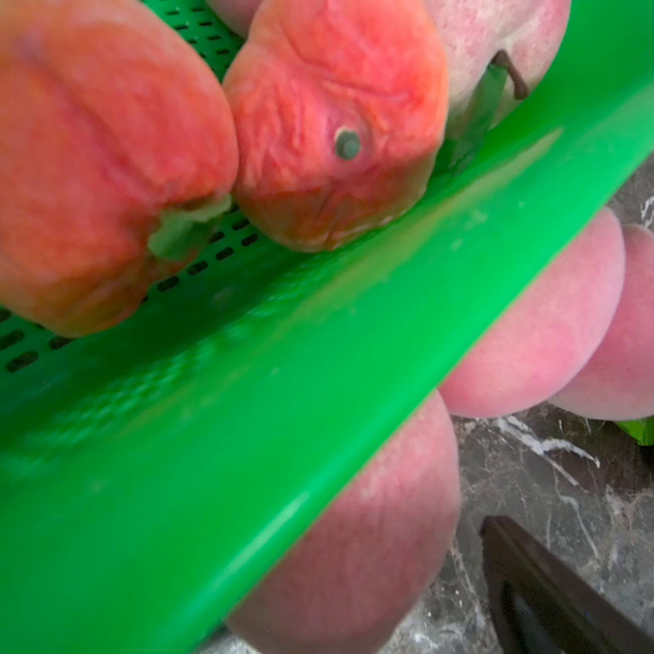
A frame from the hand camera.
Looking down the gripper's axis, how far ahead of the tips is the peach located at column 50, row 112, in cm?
0.5 centimeters.

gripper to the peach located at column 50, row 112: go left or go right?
Left.

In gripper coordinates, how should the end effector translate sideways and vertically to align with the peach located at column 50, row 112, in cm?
4.1 centimeters to the left, 9.0 centimeters up.

